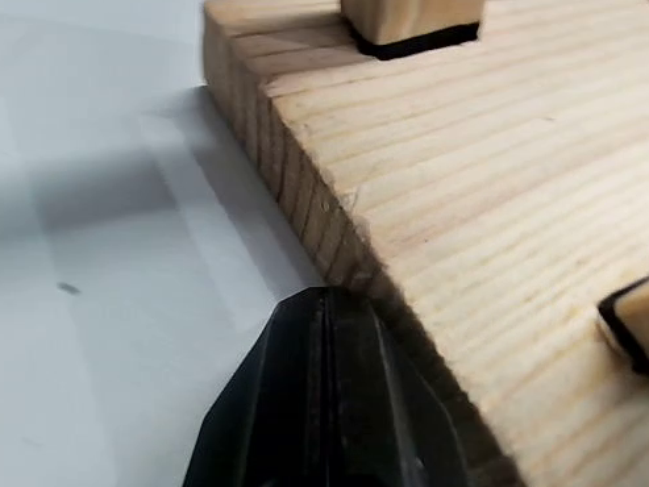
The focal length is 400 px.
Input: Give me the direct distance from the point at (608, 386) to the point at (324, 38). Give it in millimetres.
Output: 113
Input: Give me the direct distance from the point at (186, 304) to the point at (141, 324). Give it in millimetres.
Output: 11
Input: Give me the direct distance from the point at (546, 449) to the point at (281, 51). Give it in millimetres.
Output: 113
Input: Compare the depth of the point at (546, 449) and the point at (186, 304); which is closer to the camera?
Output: point at (546, 449)
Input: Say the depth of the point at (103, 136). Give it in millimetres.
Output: 121
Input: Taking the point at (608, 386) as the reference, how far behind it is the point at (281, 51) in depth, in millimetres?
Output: 42
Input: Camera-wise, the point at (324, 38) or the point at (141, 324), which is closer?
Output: point at (141, 324)
